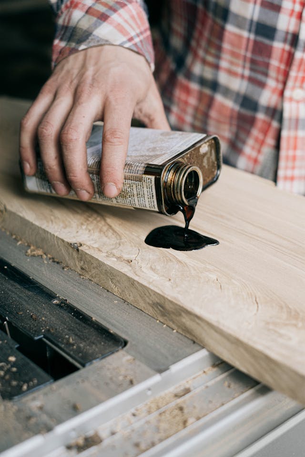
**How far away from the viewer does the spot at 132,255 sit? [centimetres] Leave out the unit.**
61.9

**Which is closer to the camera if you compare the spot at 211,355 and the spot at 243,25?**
spot at 211,355

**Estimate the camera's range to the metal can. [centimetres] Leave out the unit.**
61.0

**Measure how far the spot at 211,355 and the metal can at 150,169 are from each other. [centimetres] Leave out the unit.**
16.6

